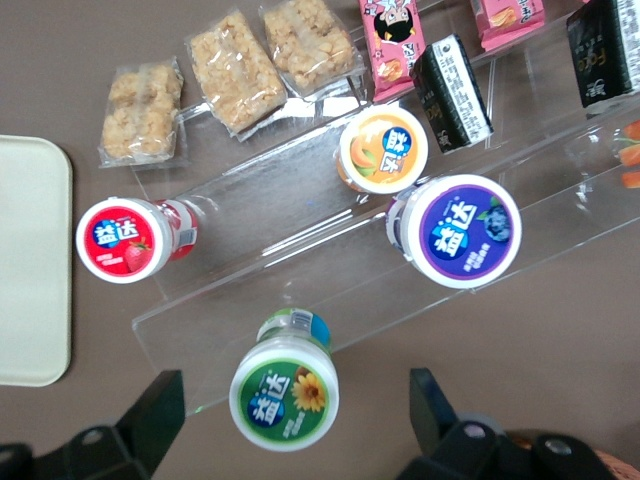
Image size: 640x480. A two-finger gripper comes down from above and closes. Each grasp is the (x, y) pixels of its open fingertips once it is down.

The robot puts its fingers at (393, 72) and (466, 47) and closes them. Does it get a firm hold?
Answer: Yes

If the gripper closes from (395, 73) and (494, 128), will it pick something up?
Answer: Yes

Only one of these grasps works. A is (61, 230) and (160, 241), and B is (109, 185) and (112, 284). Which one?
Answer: B

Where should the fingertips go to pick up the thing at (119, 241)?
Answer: [[128, 184], [153, 288]]

